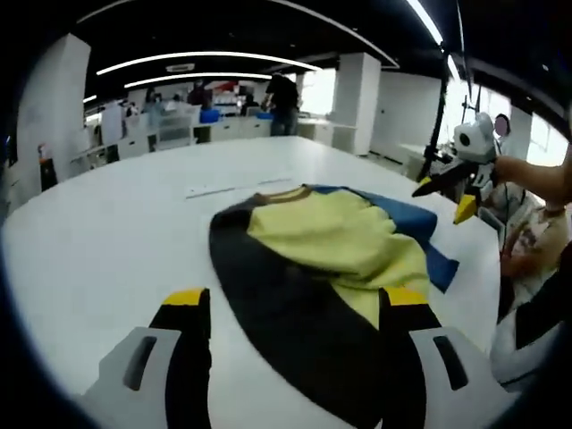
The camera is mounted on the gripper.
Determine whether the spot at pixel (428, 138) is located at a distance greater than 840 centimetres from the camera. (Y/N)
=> N
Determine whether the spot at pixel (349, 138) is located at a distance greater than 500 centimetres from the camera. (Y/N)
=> N
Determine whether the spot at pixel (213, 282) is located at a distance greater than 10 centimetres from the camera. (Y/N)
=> Y
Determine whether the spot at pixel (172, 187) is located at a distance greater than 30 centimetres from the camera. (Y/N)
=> Y
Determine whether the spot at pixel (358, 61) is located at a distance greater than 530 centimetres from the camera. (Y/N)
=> N
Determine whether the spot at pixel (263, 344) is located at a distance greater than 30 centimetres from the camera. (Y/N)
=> N
